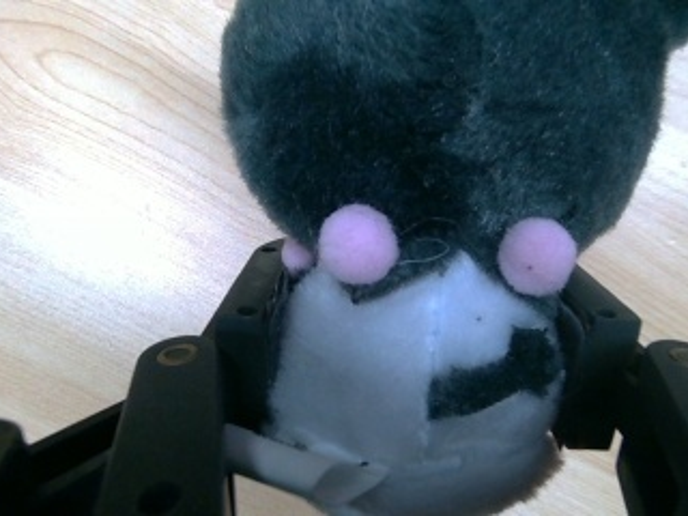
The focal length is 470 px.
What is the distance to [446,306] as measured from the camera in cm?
7.0

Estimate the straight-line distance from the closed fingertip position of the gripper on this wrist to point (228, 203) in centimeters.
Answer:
8.8

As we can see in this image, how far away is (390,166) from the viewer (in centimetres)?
6.5

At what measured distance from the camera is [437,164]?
6.4 centimetres

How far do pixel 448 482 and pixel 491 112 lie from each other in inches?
2.13

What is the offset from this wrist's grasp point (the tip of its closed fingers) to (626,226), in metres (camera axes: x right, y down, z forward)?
(0.089, -0.020, 0.053)

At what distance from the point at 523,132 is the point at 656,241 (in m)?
0.139

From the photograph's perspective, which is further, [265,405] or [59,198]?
[59,198]

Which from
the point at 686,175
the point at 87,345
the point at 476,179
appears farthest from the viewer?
the point at 87,345

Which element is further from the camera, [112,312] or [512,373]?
[112,312]

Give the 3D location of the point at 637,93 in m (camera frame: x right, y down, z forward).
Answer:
(0.040, -0.022, 0.061)

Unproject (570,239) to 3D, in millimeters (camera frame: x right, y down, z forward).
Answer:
(34, -3, 69)

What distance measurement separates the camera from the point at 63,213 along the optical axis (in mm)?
178

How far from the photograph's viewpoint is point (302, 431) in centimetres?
7.8

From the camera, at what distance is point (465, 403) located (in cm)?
7.0

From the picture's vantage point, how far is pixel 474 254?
2.77 inches

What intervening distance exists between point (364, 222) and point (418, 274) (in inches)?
0.47

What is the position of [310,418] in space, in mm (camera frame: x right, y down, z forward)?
(-5, 26, 77)

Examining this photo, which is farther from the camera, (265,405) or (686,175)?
(686,175)

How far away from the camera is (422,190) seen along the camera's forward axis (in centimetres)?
6.6

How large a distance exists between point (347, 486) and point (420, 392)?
0.059ft

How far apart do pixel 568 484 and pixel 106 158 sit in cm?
21.5

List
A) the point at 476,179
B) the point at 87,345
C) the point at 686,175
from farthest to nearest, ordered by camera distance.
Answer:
1. the point at 87,345
2. the point at 686,175
3. the point at 476,179

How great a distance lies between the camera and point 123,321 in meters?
0.181

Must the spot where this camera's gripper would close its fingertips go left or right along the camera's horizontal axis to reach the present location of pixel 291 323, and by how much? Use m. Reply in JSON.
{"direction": "left", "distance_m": 0.023}

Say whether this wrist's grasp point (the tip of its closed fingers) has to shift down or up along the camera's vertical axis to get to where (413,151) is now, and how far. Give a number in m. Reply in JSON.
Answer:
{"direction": "up", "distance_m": 0.023}

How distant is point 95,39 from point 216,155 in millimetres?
59
